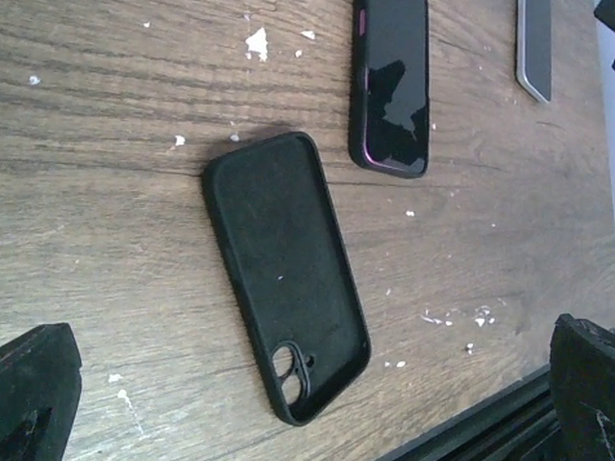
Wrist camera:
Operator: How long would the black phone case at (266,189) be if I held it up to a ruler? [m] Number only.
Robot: 0.152
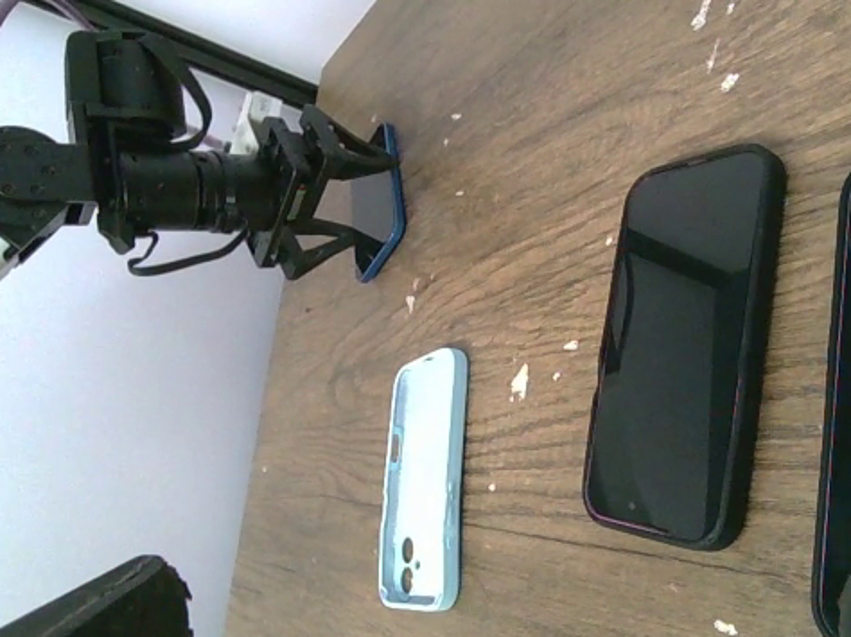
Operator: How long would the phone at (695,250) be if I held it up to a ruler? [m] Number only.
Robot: 0.149
